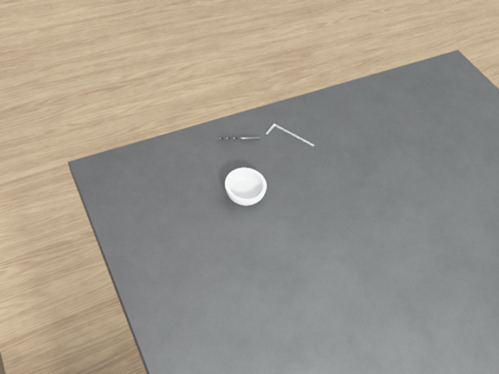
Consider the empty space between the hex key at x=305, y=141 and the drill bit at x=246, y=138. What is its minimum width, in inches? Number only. 0.5
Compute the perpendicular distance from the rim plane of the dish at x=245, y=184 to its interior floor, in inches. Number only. 0.8
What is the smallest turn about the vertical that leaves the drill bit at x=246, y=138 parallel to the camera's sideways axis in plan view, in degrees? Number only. 7
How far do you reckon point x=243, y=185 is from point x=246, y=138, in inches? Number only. 3.9
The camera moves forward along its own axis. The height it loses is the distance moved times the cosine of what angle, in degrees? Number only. 36
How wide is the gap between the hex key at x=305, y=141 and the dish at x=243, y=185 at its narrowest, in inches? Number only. 3.9
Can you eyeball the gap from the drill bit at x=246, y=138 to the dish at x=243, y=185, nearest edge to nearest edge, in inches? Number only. 3.1
